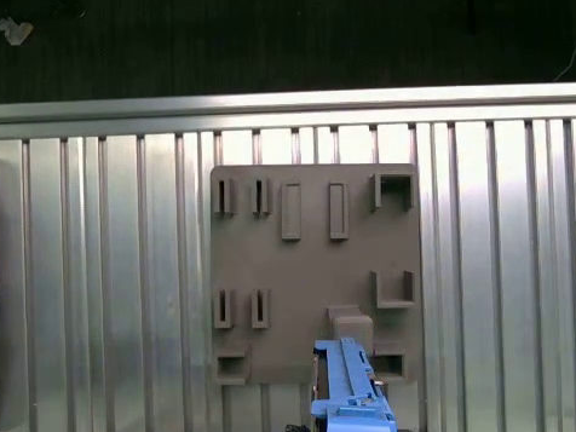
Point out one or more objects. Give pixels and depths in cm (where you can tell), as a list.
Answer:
- grey fixture plate [315,270]: 47.2 cm
- disk [347,387]

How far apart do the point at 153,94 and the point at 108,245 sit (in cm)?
95.3

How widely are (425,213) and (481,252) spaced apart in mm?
69

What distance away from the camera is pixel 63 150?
0.51 metres

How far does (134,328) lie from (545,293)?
16.52 inches

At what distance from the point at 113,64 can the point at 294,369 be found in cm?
117.3

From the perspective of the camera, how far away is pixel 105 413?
1.595 feet

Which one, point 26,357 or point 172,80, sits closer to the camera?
point 26,357

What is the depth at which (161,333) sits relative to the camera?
48.8 centimetres

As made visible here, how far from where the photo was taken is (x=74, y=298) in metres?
0.50

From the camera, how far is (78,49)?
1.38m

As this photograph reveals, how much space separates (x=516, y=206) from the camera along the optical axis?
1.555ft

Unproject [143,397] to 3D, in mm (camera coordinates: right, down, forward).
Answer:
(-147, 185, 484)

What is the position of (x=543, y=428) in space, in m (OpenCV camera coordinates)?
(0.261, 0.217, 0.455)

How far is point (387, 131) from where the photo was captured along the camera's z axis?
1.601 feet

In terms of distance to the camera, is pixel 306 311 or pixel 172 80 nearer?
pixel 306 311

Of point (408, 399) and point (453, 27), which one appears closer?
point (408, 399)

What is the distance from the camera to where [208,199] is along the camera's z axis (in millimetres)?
495
